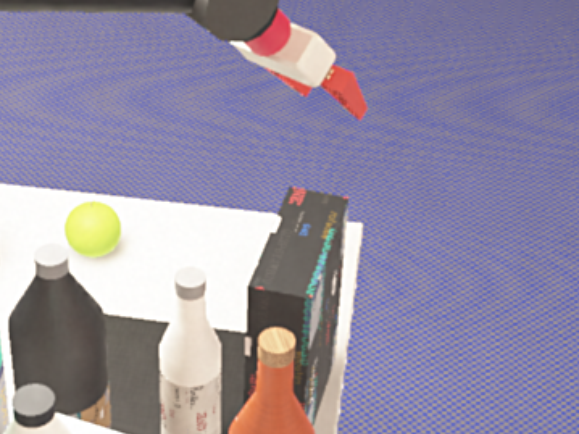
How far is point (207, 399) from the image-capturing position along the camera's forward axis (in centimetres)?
139.8

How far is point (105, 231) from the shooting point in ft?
5.463

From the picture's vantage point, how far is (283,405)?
1194mm

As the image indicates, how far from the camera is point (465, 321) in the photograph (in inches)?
109.20

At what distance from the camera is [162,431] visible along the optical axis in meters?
1.451

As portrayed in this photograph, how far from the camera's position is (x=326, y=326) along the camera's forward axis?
1456mm

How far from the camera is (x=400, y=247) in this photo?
115.86 inches
